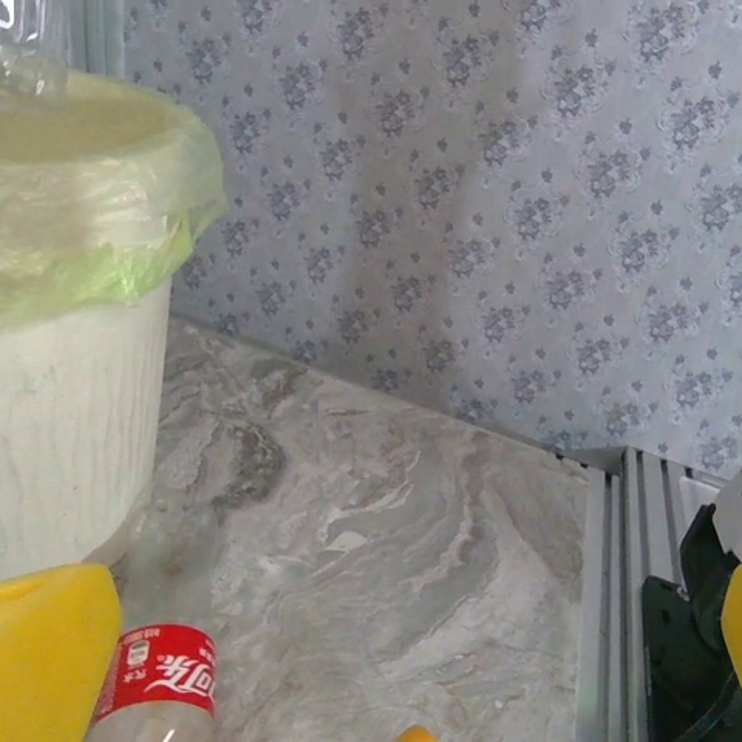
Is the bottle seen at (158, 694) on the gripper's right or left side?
left
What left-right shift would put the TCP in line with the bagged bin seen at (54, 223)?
15.7 cm left
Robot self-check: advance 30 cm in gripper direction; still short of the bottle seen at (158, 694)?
no
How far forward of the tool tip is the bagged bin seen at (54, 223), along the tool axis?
19.1 cm
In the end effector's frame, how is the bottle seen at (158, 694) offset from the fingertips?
13.3 cm left, 21.2 cm down and 13.7 cm forward
